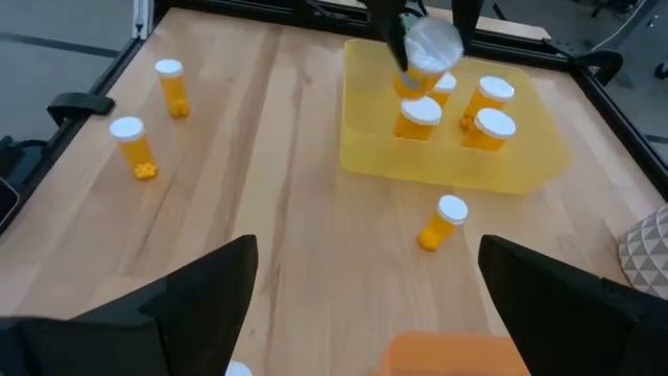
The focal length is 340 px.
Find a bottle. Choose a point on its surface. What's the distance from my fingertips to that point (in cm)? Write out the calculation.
Where the fingertips would meet: at (368, 247), depth ≈ 10.9 cm
Bottle: at (493, 130), depth ≈ 36.4 cm
Forward = object depth - fingertip depth = 36.4 - 10.9 = 25.5 cm
Right of the fingertips ≈ 16.0 cm
Down from the fingertips ≈ -8.3 cm
Straight-line distance = sqrt(forward^2 + right^2 + down^2) = sqrt(25.5^2 + 16.0^2 + (-8.3)^2) = 31.2 cm
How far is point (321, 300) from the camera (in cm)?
28.9
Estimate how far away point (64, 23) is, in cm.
185.6
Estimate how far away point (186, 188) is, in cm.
33.6
